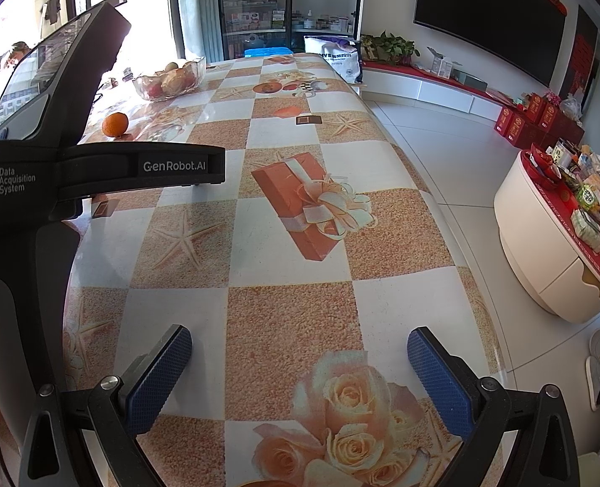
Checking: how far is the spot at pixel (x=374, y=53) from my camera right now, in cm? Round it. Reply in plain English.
Roughly 151 cm.

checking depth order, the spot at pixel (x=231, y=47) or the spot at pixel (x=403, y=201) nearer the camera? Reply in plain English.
That's the spot at pixel (x=403, y=201).

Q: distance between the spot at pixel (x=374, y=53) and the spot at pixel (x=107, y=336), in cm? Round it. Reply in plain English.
~215 cm

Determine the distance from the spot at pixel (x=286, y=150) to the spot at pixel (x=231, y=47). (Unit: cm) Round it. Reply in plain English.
Best guess: 178 cm.

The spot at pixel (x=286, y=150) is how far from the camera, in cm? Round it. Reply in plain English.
Somewhere near 20 cm.

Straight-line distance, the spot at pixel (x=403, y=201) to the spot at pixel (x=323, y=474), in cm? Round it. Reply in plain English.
Roughly 16 cm.

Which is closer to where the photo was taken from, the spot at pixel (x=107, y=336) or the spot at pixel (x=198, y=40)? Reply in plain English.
Going with the spot at pixel (x=107, y=336).

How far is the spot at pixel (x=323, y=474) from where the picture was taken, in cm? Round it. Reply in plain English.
That's 7 cm.

